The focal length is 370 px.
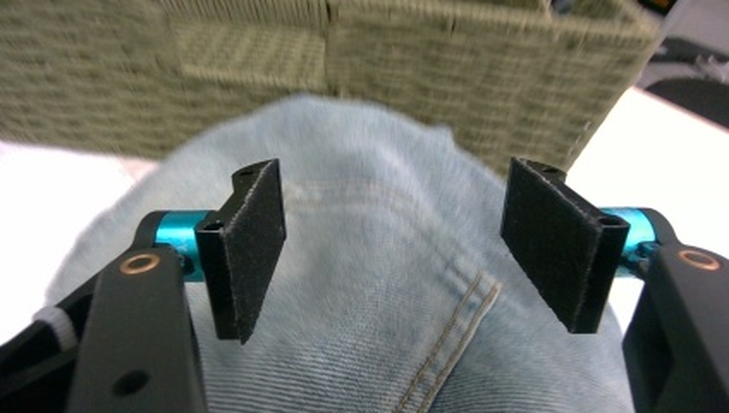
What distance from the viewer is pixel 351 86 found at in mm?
198

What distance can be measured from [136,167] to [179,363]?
0.798ft

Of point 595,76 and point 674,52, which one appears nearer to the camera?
point 595,76

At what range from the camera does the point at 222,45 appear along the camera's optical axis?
1.157 feet

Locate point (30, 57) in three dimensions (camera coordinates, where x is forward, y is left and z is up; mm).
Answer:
(208, 187, 84)

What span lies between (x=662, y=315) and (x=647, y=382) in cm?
1.5

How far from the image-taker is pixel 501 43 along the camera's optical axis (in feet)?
0.576

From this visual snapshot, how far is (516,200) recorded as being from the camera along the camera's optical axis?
10.3 cm

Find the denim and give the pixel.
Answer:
[379, 343]

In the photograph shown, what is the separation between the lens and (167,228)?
0.085 m

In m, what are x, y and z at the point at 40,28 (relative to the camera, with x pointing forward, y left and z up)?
(0.194, 0.169, 0.094)

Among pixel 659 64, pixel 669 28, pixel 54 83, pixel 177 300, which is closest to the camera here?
pixel 177 300

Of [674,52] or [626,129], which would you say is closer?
[626,129]

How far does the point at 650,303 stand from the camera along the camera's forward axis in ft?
0.228

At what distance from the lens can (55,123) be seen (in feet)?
0.791

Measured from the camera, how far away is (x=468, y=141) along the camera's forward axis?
0.220m

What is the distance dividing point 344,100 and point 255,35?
8.77 inches

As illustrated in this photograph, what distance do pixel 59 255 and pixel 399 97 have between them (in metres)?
0.209
